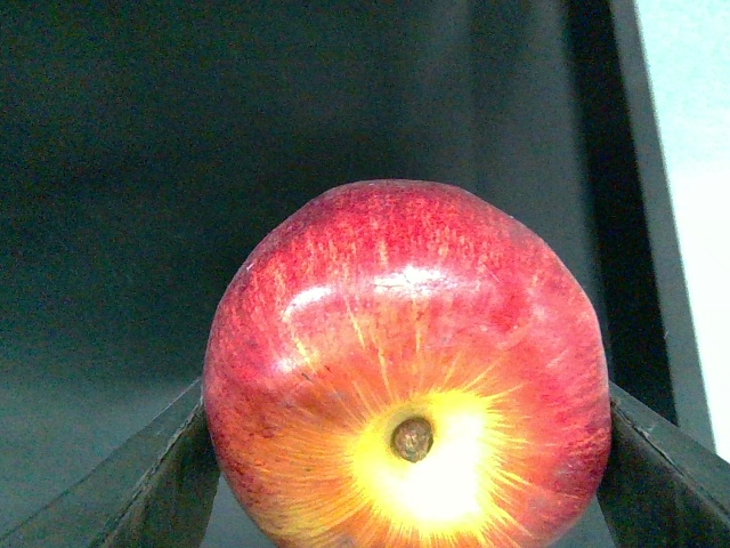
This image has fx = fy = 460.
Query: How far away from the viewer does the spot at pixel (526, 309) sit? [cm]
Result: 7.0 cm
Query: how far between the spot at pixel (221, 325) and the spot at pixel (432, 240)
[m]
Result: 0.037 m
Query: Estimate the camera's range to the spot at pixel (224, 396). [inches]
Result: 2.8 in
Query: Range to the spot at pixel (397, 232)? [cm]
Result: 7.1 cm
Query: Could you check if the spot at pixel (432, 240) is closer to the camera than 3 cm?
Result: No
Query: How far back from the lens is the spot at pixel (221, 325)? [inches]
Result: 3.0 in
